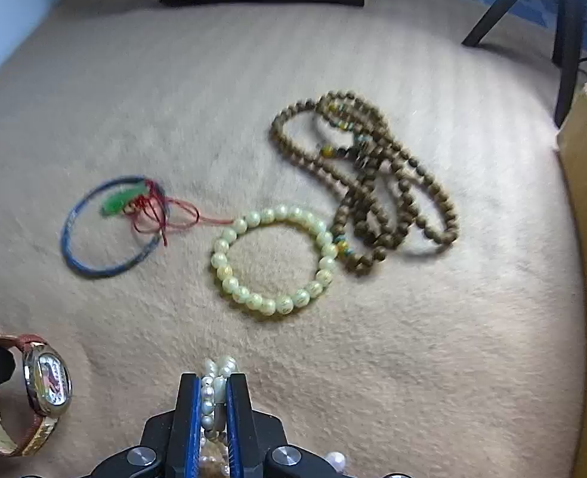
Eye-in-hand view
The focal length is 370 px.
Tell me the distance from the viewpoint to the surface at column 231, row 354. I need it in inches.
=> Estimated at 5.8 in.
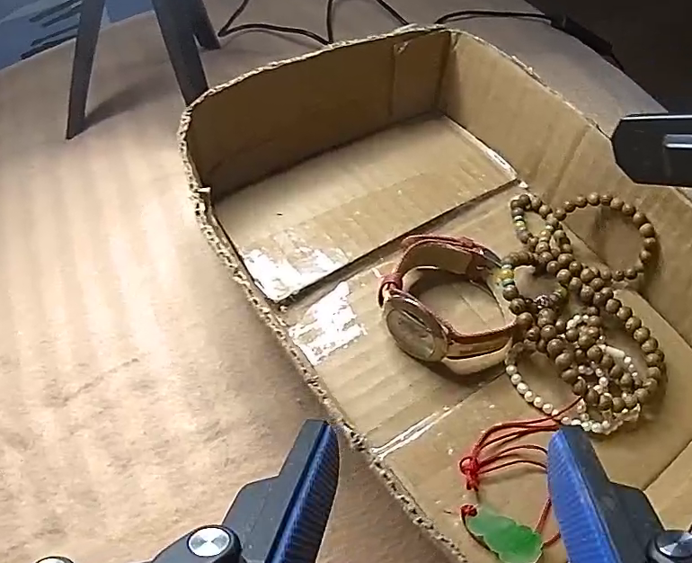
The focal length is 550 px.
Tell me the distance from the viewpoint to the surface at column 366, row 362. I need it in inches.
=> Estimated at 9.2 in.
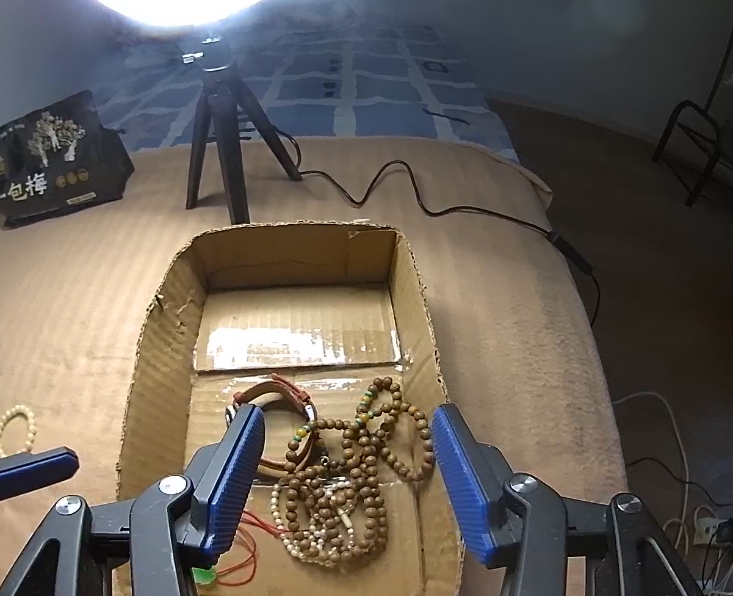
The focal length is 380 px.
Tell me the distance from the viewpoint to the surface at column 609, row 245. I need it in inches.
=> Estimated at 34.7 in.
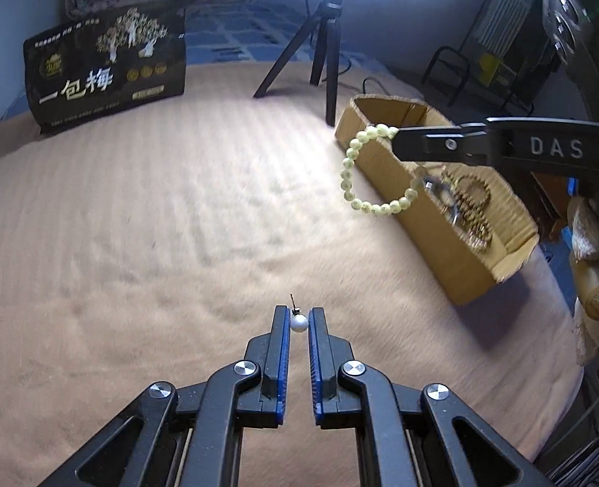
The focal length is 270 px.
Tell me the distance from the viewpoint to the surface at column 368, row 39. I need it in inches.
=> Estimated at 56.8 in.
